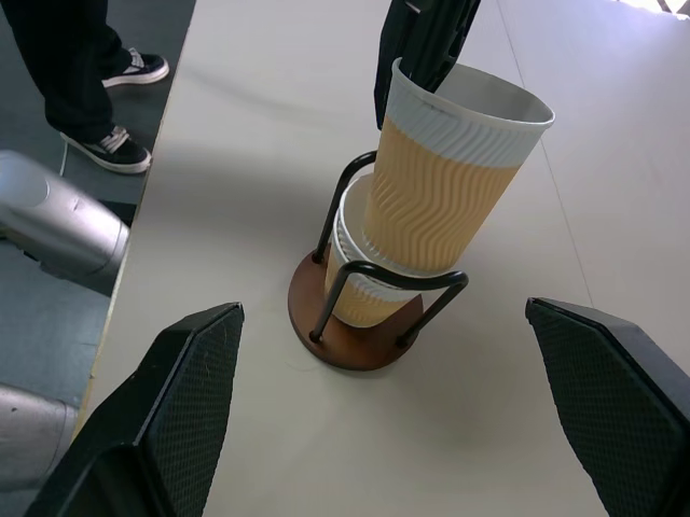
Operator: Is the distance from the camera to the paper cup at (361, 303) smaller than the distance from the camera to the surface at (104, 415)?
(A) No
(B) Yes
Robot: A
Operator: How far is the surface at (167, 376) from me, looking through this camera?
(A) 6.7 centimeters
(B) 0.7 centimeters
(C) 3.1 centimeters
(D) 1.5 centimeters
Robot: A
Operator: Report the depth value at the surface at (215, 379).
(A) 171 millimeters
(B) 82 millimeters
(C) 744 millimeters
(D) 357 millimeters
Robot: B
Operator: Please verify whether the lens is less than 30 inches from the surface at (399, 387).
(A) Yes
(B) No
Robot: A
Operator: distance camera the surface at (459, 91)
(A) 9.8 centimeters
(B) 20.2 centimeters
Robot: B
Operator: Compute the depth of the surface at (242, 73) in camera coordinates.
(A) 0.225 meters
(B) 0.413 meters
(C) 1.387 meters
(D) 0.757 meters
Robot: B
